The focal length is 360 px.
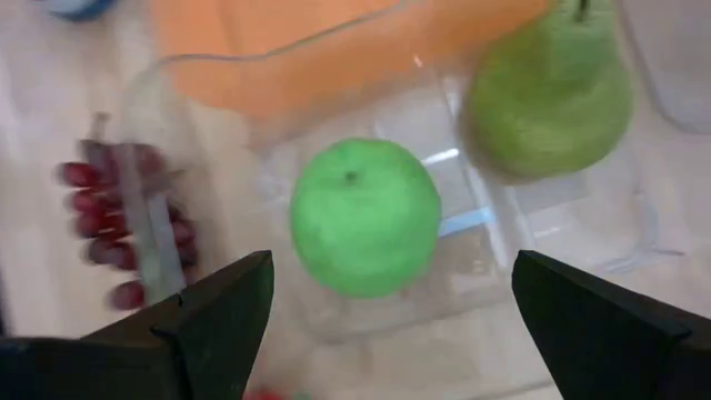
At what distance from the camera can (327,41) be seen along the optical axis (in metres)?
0.247

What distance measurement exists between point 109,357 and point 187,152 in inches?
9.24

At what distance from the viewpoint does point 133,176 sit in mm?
229

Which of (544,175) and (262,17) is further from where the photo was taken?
(262,17)

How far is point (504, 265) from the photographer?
0.746 feet

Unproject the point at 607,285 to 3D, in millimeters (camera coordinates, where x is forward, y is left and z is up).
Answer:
(80, -56, -19)

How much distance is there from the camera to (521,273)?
10.1 centimetres

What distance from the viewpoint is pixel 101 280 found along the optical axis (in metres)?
0.261

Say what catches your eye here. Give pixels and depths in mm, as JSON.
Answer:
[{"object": "pear", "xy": [552, 99], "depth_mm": 172}, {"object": "green apple", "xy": [364, 217], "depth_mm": 161}]

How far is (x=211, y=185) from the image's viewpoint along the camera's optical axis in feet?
0.831

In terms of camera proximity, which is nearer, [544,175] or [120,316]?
[544,175]

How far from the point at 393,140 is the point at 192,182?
14.4 cm

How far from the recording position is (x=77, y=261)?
10.40 inches

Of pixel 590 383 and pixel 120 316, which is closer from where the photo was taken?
pixel 590 383

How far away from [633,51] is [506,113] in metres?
0.109

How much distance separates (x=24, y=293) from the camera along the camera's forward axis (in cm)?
26.9

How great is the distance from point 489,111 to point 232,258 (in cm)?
18.9

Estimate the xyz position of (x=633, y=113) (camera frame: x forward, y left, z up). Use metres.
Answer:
(0.220, -0.170, 0.054)
